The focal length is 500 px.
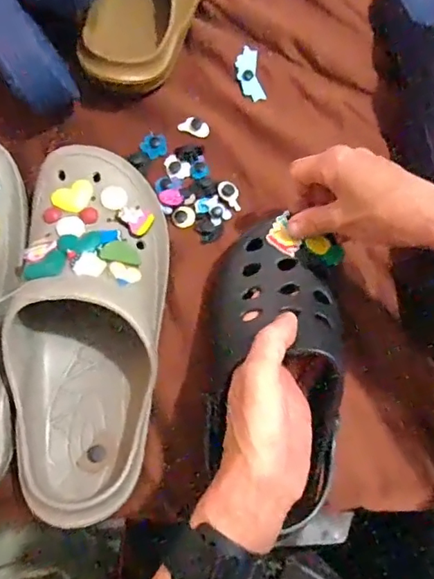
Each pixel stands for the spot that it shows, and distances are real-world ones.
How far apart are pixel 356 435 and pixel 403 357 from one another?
0.257 ft

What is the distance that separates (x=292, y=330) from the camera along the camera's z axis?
33.5 centimetres

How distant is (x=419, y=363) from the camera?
0.426 metres

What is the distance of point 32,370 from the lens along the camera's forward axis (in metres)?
0.389

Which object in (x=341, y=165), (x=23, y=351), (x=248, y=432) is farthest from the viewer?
(x=23, y=351)

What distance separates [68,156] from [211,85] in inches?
7.23

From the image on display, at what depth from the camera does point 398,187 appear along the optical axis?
1.053ft

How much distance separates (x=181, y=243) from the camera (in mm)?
453

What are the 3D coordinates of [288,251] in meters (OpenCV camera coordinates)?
(0.057, -0.031, 0.399)

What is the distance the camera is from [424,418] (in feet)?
1.371

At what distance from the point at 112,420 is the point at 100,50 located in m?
0.339

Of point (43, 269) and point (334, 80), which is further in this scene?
point (334, 80)

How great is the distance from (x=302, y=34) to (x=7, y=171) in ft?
1.120

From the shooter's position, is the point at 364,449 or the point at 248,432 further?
the point at 364,449

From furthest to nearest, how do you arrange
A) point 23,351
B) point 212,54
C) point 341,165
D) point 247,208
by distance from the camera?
point 212,54 > point 247,208 > point 23,351 > point 341,165

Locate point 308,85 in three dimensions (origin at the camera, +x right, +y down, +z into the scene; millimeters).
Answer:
(94, -211, 511)

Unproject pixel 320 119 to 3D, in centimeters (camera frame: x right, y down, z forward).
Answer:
(10.5, -17.2, 49.9)

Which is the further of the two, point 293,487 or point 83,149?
point 83,149

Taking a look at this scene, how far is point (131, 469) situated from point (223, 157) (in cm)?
29.3

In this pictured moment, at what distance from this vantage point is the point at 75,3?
1.458 ft

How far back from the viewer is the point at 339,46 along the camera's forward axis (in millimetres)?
528

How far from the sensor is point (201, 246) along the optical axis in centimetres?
45.5

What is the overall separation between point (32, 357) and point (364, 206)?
272 millimetres
